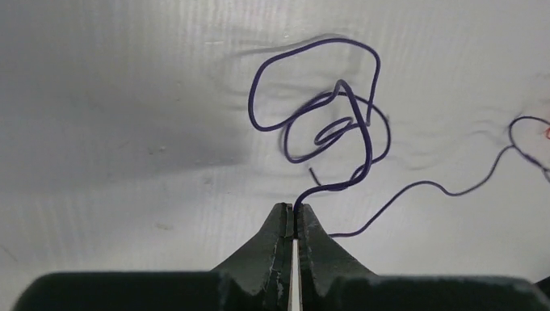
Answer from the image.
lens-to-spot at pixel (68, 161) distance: 14 centimeters.
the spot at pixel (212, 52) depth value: 14 centimeters.
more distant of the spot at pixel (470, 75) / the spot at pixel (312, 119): The spot at pixel (470, 75).
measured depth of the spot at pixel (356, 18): 15 centimeters.
